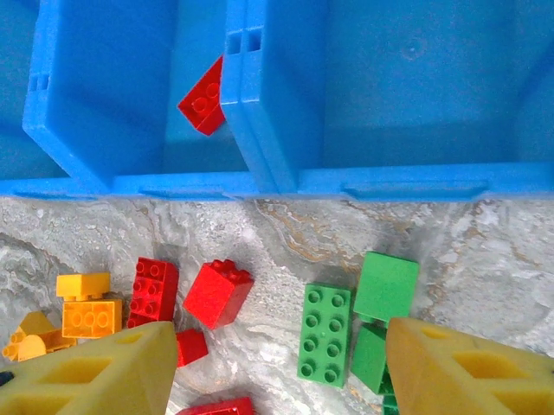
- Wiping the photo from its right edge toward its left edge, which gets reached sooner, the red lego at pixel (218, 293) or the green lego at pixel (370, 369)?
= the green lego
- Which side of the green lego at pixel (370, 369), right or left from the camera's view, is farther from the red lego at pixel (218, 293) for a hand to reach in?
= right
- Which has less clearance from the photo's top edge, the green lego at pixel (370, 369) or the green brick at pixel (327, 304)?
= the green brick
